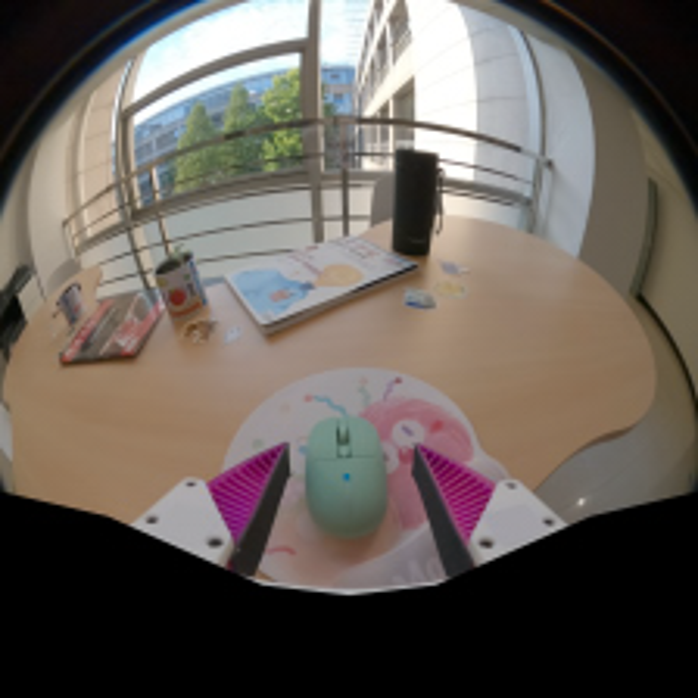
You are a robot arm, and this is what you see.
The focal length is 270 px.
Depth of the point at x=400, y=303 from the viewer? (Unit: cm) about 38.2 centimeters
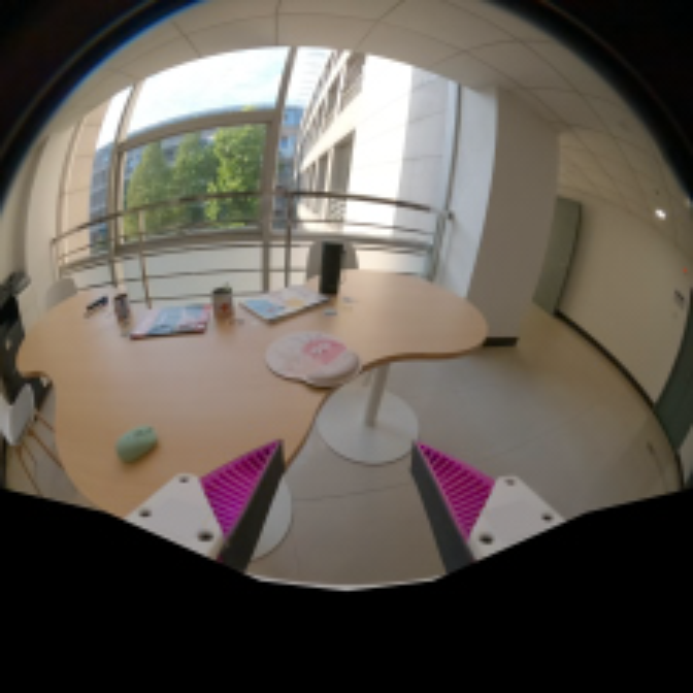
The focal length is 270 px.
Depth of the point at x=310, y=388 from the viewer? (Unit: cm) about 59.3 centimeters
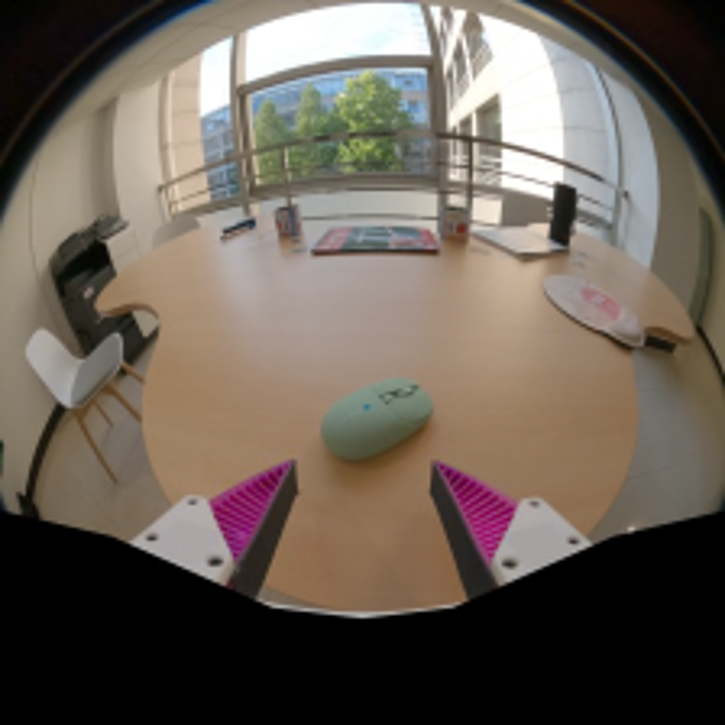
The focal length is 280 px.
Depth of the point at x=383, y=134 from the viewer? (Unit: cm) about 141.3 centimeters
